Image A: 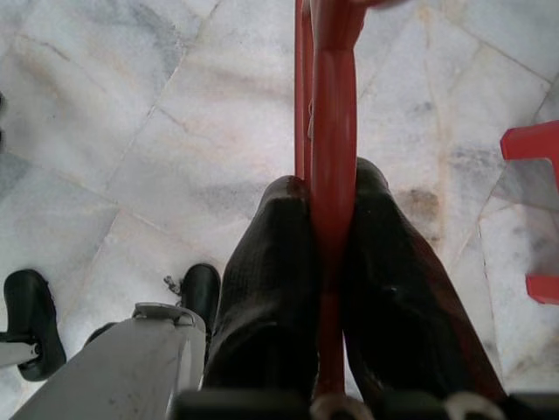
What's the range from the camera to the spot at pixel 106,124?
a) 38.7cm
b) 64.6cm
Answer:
b
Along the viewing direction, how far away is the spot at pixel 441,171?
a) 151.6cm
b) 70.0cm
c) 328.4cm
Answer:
b
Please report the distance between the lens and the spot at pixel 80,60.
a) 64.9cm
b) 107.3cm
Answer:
a
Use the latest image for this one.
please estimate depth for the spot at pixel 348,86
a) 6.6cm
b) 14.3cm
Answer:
a
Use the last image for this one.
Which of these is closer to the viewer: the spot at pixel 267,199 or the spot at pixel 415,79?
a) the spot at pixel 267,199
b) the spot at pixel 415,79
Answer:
a
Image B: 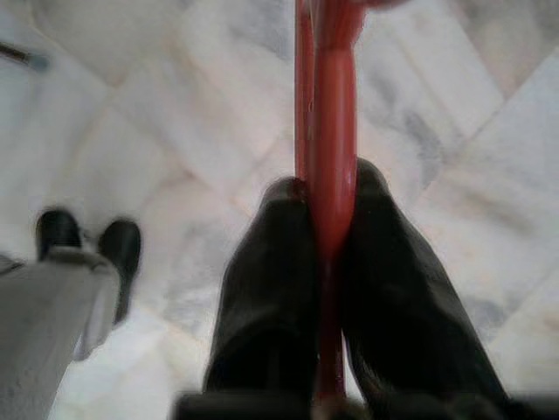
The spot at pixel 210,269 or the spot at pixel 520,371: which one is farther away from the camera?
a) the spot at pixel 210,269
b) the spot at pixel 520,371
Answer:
b
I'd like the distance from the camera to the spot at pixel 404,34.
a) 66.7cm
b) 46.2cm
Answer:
a
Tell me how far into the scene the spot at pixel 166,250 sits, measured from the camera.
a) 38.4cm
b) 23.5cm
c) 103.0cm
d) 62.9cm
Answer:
d
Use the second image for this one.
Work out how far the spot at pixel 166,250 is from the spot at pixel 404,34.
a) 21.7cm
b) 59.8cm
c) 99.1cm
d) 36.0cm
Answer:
b
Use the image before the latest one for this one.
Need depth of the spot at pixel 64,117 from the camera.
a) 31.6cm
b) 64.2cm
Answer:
b
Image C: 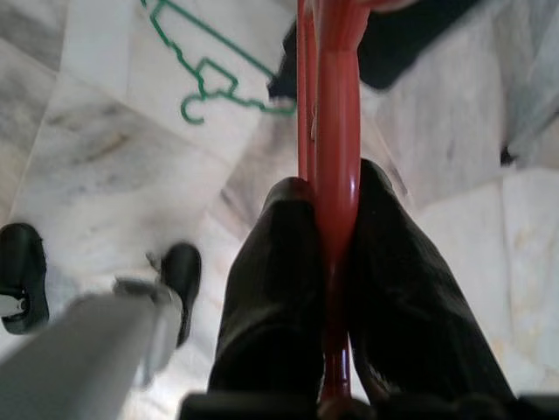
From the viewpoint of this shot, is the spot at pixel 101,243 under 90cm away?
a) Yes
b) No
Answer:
a
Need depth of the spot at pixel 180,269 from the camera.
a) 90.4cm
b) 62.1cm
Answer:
b
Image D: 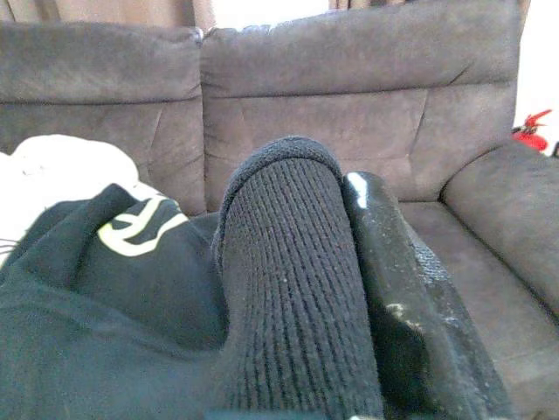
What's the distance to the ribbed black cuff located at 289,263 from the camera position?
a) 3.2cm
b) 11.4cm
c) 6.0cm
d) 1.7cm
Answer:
c
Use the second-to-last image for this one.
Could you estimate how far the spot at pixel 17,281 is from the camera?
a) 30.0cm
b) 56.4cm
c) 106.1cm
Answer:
b
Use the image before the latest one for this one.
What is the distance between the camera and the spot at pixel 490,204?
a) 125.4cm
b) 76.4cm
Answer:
b
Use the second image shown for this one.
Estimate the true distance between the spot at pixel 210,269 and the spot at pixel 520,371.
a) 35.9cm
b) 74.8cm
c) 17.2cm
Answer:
b
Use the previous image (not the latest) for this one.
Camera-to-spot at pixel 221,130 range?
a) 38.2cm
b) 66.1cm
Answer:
b
